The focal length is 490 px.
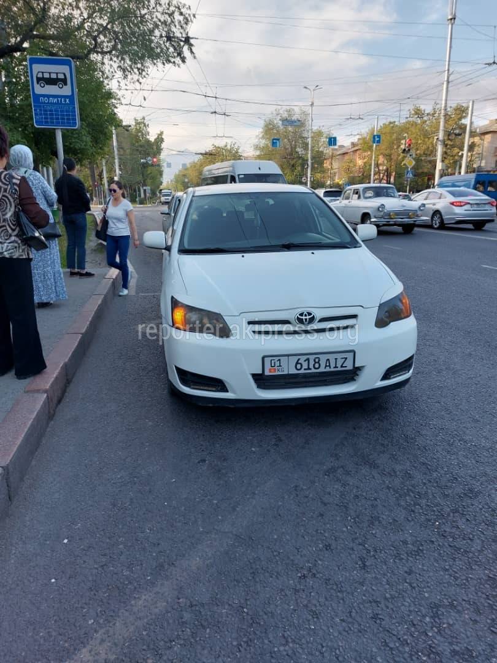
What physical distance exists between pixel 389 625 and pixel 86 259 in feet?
34.8

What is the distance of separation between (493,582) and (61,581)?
175 cm

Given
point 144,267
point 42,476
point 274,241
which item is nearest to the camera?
point 42,476

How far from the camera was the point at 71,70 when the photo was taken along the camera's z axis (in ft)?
24.3

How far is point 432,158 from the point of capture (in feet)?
158

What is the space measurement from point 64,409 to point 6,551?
1534 mm

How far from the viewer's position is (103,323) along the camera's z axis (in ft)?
19.7

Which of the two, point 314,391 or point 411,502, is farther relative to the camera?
point 314,391

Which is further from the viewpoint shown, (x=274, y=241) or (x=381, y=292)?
(x=274, y=241)

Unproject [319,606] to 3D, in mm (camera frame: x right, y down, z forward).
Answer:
(272, 1045, 1866)

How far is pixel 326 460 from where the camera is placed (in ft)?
9.47

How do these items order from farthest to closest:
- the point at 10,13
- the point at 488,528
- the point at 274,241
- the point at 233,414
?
the point at 10,13, the point at 274,241, the point at 233,414, the point at 488,528

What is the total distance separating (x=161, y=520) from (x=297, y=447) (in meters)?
0.99

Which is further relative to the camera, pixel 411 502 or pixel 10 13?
pixel 10 13

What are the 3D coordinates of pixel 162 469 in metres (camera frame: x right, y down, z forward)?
(-0.49, 0.79, 2.82)

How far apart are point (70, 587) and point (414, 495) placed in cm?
168

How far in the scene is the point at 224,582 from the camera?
1992 millimetres

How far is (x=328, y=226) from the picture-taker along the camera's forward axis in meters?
4.38

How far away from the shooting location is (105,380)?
4180 mm

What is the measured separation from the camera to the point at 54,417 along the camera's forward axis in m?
3.51

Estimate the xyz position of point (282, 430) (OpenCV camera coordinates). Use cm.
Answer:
(22, 65, 323)

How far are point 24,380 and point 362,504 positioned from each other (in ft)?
8.52

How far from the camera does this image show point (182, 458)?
2.93 meters
